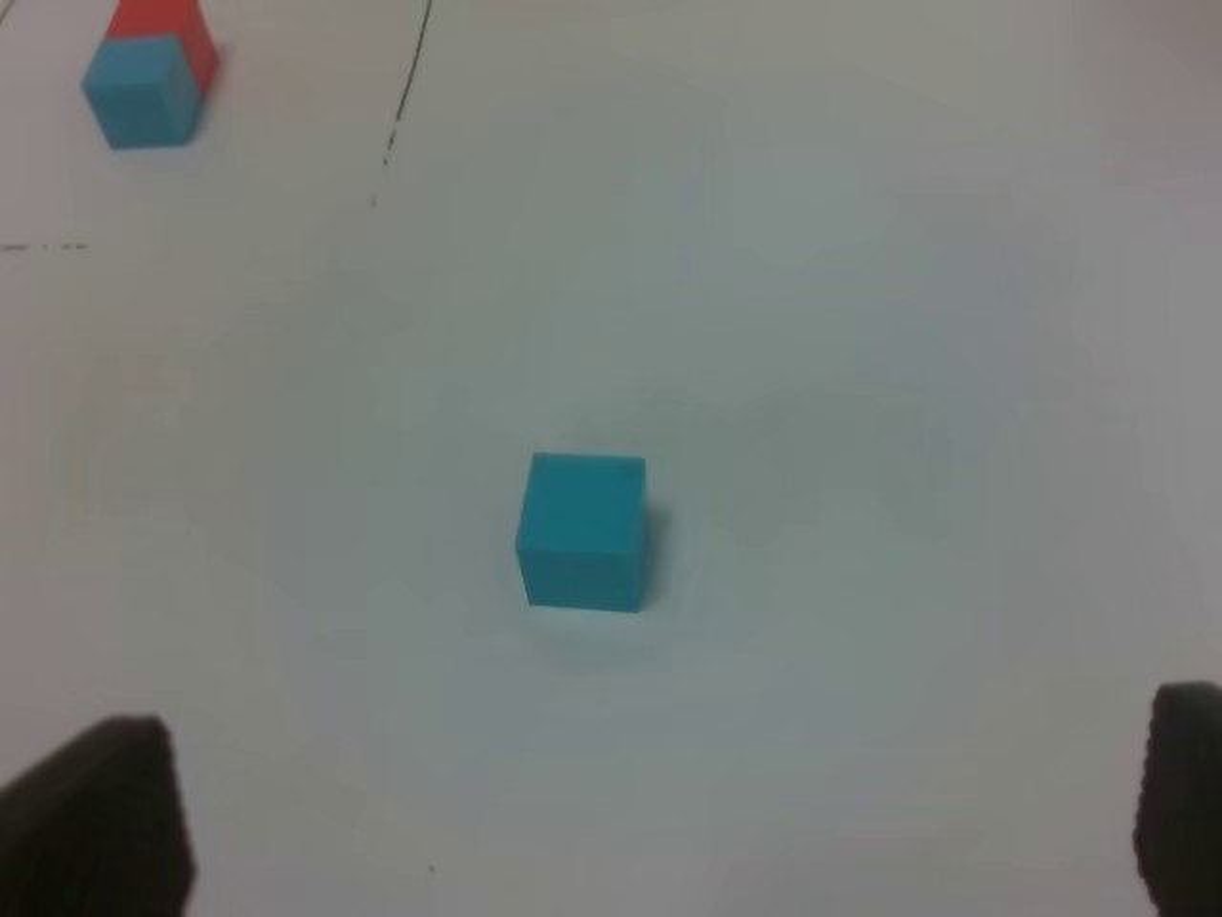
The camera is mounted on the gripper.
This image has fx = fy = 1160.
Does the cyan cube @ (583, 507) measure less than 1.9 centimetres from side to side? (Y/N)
N.
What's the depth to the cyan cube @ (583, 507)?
About 39.1 centimetres.
